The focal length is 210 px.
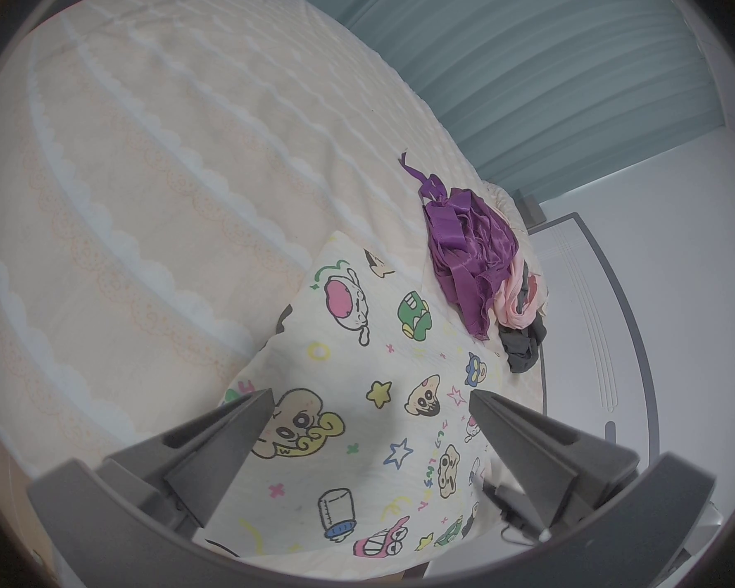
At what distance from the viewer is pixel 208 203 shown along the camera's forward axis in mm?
118

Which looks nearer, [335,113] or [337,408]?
[337,408]

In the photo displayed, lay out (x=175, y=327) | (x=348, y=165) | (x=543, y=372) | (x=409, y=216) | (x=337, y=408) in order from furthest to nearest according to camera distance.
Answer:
(x=543, y=372) → (x=409, y=216) → (x=348, y=165) → (x=337, y=408) → (x=175, y=327)

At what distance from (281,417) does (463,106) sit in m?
1.562

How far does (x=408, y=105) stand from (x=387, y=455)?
2.838ft

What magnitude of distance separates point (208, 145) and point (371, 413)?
0.233 m

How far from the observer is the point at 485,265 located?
11.87 inches

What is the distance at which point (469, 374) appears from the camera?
0.740ft

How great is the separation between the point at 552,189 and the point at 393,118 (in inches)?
60.96

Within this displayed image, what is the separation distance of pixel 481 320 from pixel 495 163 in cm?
149.2

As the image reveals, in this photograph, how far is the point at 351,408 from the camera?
0.123 m

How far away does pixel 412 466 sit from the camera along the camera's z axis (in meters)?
0.130

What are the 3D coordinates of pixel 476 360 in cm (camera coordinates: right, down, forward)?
(13.4, 8.2, 24.1)

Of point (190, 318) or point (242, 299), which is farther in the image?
point (242, 299)

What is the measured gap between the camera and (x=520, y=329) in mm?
410

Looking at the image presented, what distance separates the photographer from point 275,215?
152 mm

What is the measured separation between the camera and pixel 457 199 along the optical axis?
32.9cm

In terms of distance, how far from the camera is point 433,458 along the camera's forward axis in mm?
147

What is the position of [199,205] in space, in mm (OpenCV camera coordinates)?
(-112, -59, 113)

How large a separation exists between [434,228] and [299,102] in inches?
9.76

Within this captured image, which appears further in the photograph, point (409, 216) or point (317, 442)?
point (409, 216)

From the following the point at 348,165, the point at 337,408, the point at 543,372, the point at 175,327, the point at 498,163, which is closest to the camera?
the point at 175,327

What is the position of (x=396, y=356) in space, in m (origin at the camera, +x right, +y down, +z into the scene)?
(0.023, 0.048, 0.161)
